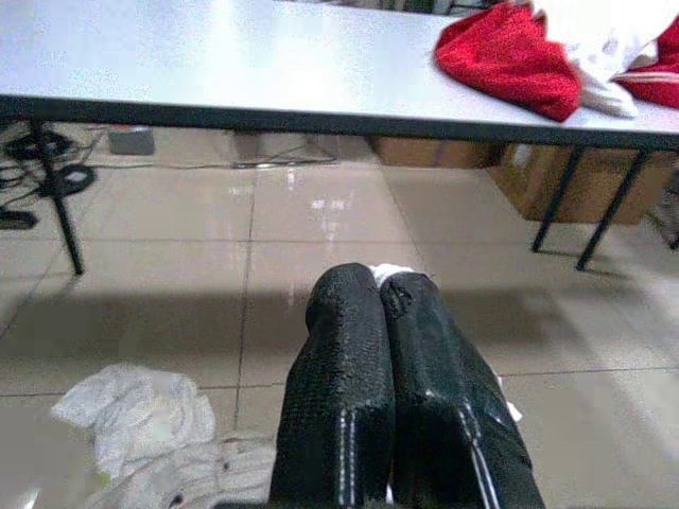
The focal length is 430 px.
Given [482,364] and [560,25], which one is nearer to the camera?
[482,364]

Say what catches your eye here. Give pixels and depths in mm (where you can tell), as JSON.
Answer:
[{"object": "crumpled white cloth", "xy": [139, 407], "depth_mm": 852}, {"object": "tiled floor", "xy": [319, 212]}]

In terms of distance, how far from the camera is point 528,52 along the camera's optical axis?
0.425 m

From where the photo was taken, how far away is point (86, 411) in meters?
0.845

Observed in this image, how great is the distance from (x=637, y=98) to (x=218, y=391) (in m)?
0.901

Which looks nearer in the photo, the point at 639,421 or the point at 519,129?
the point at 519,129

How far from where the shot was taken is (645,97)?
48.2 centimetres

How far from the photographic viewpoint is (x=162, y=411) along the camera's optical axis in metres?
0.858

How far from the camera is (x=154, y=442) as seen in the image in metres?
0.804

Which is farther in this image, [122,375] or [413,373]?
[122,375]

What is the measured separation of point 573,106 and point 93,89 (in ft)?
1.431

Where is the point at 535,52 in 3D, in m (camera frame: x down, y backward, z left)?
(-0.203, -0.421, -0.188)

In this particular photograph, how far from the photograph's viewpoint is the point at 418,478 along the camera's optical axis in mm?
61

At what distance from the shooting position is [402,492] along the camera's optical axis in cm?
6.3

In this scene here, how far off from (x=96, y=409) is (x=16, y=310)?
0.430 meters

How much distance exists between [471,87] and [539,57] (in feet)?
0.228

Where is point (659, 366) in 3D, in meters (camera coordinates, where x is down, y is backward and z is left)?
(0.278, -1.122, -0.821)

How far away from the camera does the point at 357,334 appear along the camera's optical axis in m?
0.067
